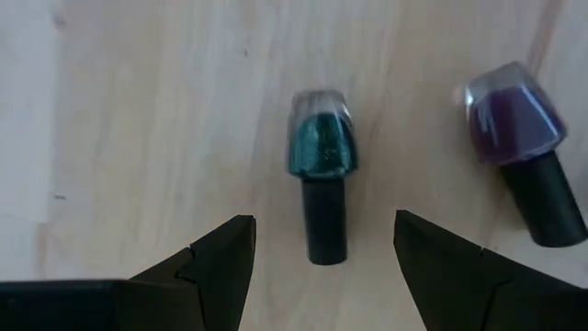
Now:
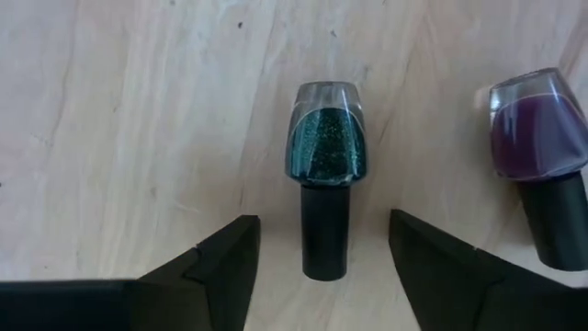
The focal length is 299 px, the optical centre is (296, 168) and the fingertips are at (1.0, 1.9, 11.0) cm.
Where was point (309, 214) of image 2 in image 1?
[309, 205]
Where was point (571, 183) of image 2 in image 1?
[548, 162]
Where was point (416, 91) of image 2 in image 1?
[399, 93]
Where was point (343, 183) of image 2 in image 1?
[337, 176]
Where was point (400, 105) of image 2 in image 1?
[385, 106]
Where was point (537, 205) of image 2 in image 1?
[521, 185]
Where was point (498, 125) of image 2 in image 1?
[475, 117]
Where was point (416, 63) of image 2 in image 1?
[396, 69]
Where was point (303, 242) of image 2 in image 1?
[307, 231]
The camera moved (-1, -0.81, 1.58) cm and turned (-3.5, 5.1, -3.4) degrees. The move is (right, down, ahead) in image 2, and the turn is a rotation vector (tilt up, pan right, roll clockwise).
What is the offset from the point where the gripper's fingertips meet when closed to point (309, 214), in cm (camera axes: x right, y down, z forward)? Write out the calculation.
Same point in image 1: (309, 205)
Lens distortion: small
Corrected for the turn = (309, 205) rotated by (3.5, -5.1, 3.4) degrees = (281, 186)
Shift in x = 281 - 309 = -28 px
Pixels from centre = 281 - 296 = -15 px
Depth = (focal length * move right - pixels from centre * move ahead) / shift = (299 * (-1) - (-15) * 1.58) / (-28) = (-299 - (-23.7)) / (-28) = -275.3 / (-28) = 9.8 cm
Right of the camera = (x - centre x) * depth / focal length = (309 - 296) * 9.8 / 299 = 0.4 cm
Down from the camera = (y - centre y) * depth / focal length = (214 - 168) * 9.8 / 299 = 1.5 cm
From the fingertips = (right, down, depth) - fingertips = (0.4, 1.5, 9.8) - (1.0, 1.9, 11.0) = (-0.6, -0.4, -1.2) cm
Between the fingers? yes
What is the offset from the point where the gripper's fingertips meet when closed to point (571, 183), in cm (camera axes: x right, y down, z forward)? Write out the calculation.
Same point in image 1: (548, 162)
Lens distortion: small
Corrected for the turn = (548, 162) rotated by (3.5, -5.1, 3.4) degrees = (506, 158)
Shift in x = 506 - 571 = -65 px
Pixels from centre = 506 - 296 = 210 px
Depth = (focal length * move right - pixels from centre * move ahead) / shift = (299 * (-1) - 210 * 1.58) / (-65) = (-299 - 331.8) / (-65) = -630.8 / (-65) = 9.7 cm
Right of the camera ~ 9.1 cm
Down from the camera ~ 0.5 cm
From the fingertips = (right, down, depth) - fingertips = (9.1, 0.5, 9.7) - (1.0, 1.9, 11.0) = (8.1, -1.4, -1.3) cm
Between the fingers? no
